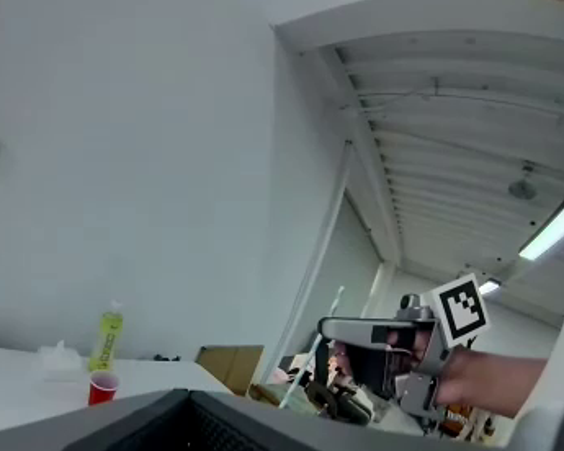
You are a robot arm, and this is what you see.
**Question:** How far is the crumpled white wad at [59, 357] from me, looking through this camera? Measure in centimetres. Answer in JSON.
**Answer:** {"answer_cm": 34.9}

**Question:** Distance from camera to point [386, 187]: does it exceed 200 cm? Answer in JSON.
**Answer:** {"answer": true}

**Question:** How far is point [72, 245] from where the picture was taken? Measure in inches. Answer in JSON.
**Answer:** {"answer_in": 21.1}

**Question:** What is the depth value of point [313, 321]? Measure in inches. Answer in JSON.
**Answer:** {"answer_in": 115.0}

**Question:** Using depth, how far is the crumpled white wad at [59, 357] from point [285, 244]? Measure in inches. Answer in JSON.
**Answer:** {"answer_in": 52.8}

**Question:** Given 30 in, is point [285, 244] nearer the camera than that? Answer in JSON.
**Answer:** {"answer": false}

